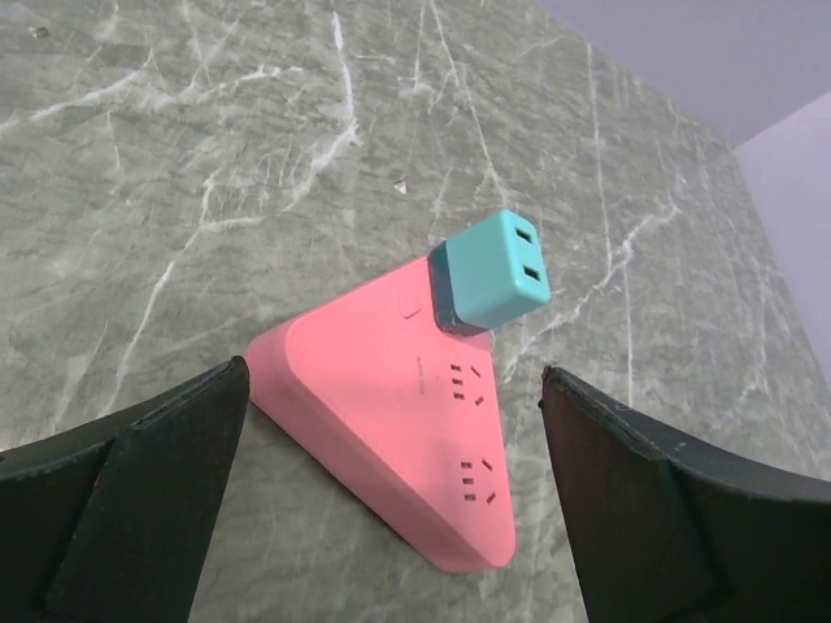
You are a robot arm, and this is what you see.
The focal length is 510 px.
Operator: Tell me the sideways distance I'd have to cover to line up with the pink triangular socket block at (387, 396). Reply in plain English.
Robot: My estimate is 0.4 centimetres to the left.
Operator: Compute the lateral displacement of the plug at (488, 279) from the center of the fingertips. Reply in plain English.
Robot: 3.5 centimetres to the right, more or less.
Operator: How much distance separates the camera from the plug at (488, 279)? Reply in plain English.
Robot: It's about 20.6 centimetres away.
